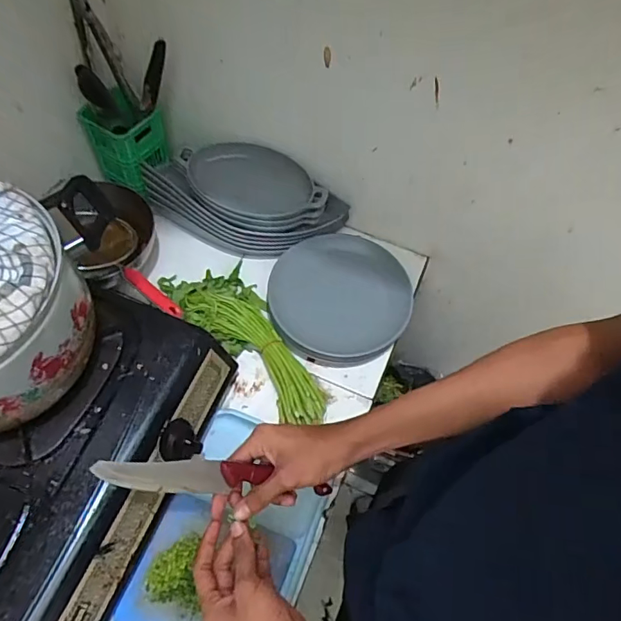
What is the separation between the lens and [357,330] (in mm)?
760

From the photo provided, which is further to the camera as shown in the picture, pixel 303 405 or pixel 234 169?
pixel 234 169

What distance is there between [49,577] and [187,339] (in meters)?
0.293

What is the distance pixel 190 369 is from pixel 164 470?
0.203m

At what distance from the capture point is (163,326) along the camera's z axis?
639mm

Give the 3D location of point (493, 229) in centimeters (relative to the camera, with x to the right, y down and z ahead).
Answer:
(29.5, -13.1, 78.9)

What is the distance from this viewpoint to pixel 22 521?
0.517 metres

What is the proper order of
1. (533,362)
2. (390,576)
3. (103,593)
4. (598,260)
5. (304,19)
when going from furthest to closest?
(598,260) > (304,19) > (103,593) > (533,362) > (390,576)

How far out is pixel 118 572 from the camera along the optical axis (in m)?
0.551

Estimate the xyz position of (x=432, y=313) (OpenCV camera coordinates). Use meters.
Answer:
(0.254, 0.006, 1.012)

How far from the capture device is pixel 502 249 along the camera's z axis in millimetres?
822

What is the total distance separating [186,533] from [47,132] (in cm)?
64.8

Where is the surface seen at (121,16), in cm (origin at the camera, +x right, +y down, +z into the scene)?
(-28.3, -44.0, 73.2)

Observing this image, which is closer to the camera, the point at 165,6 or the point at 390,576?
the point at 390,576

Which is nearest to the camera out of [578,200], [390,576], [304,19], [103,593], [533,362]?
[390,576]

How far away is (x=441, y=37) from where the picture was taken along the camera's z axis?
2.003 ft

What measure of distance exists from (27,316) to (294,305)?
40.4 cm

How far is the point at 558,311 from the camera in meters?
0.886

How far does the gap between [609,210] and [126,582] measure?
2.551 ft

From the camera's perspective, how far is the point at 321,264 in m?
0.792

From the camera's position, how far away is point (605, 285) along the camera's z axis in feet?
2.619

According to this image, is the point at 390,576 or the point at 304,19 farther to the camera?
the point at 304,19

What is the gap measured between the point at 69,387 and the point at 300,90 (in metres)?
0.558
